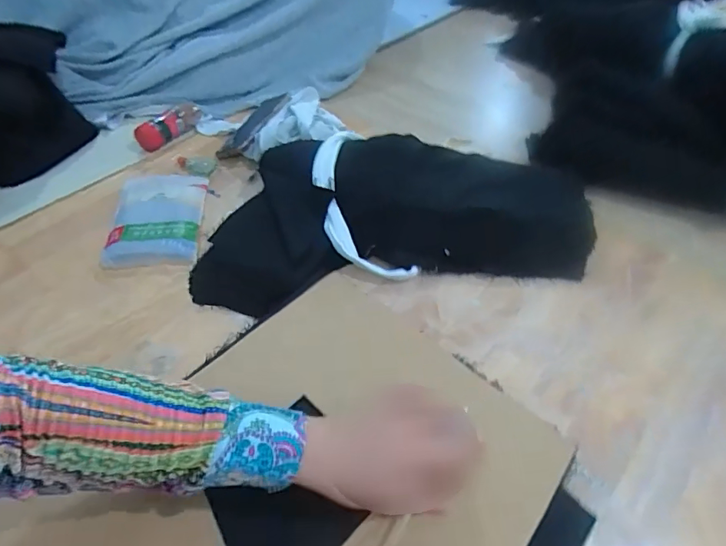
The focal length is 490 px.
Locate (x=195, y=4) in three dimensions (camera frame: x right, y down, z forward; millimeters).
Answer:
(-290, -465, 850)

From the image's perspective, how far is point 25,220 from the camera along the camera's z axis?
2.191 feet

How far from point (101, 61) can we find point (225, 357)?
653 mm

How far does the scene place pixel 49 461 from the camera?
321mm

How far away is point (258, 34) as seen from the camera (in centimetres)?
84.7

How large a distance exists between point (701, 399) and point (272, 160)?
0.564 m

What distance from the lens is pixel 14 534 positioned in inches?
14.58

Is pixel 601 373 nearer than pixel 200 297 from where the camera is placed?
Yes

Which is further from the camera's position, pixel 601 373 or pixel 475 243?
pixel 475 243

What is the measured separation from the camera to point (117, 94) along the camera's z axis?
0.821 meters

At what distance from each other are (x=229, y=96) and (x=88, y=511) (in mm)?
701

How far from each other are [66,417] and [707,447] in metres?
0.520

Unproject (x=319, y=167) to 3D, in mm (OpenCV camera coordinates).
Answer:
(-54, -133, 616)

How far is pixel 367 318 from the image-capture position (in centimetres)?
50.4

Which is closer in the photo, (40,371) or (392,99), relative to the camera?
(40,371)

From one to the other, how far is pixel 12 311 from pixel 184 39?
53.2cm

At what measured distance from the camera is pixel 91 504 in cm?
38.4

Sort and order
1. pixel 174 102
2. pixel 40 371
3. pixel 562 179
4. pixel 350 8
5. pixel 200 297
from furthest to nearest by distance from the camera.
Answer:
pixel 350 8, pixel 174 102, pixel 562 179, pixel 200 297, pixel 40 371

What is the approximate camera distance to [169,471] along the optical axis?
0.343 metres

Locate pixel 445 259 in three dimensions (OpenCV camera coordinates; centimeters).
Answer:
(9.9, -1.6, 58.1)

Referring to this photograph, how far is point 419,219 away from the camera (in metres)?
0.588

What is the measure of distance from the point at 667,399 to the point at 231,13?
0.862 m

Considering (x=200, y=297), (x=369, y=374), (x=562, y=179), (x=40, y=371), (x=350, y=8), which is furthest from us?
(x=350, y=8)
